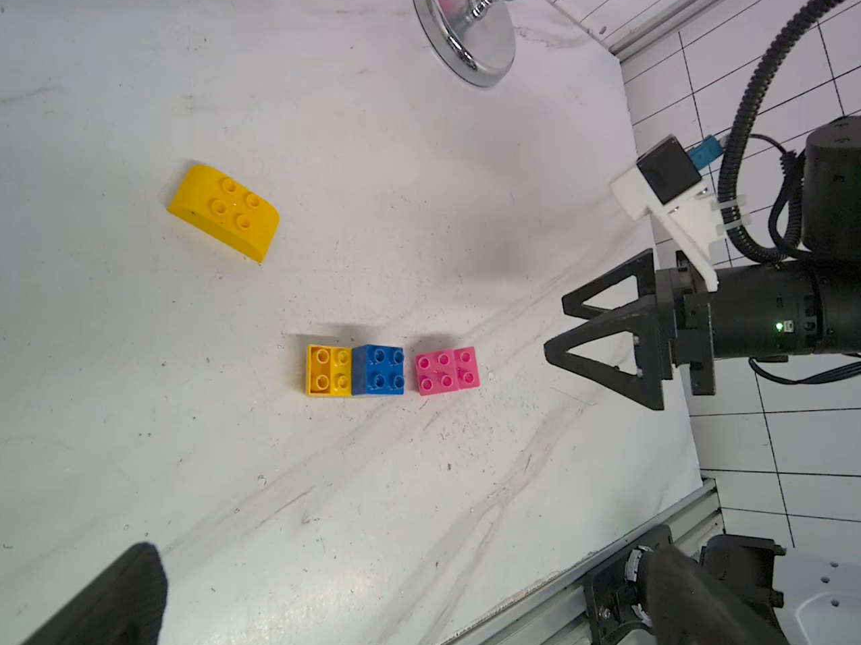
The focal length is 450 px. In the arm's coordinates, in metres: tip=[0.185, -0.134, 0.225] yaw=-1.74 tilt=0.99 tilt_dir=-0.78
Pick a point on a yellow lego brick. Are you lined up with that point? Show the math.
Yellow lego brick: at (214, 202)
Spot straight below the gripper: (156, 498)
Error right in the picture ≈ 0.005 m
Error up in the picture ≈ 0.160 m
Picture right, in the arm's axes = (cos(yaw), sin(yaw)) = (cos(-1.74), sin(-1.74)) = (-0.168, -0.986)
Picture up, in the arm's axes = (-sin(yaw), cos(yaw)) = (0.986, -0.168)
Move = error right × picture right + error up × picture up = 0.005 × (-0.168, -0.986) + 0.160 × (0.986, -0.168) = (0.157, -0.032) m
Goal = tip + move = (0.185, -0.134) + (0.157, -0.032) = (0.342, -0.166) m
Distance to move = √(0.157² + (-0.032)²) = 0.160 m
Lined up (within 0.02 m)? 0.160 ≥ 0.02, so no
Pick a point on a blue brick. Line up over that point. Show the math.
Blue brick: at (376, 363)
Spot straight below the gripper: (156, 498)
Error right in the picture ≈ 0.116 m
Error up in the picture ≈ 0.078 m
Picture right, in the arm's axes = (cos(yaw), sin(yaw)) = (cos(-1.74), sin(-1.74)) = (-0.168, -0.986)
Picture up, in the arm's axes = (-sin(yaw), cos(yaw)) = (0.986, -0.168)
Move = error right × picture right + error up × picture up = 0.116 × (-0.168, -0.986) + 0.078 × (0.986, -0.168) = (0.057, -0.127) m
Goal = tip + move = (0.185, -0.134) + (0.057, -0.127) = (0.242, -0.261) m
Distance to move = √(0.057² + (-0.127)²) = 0.139 m
Already lined up (within 0.02 m)? 0.139 ≥ 0.02, so no
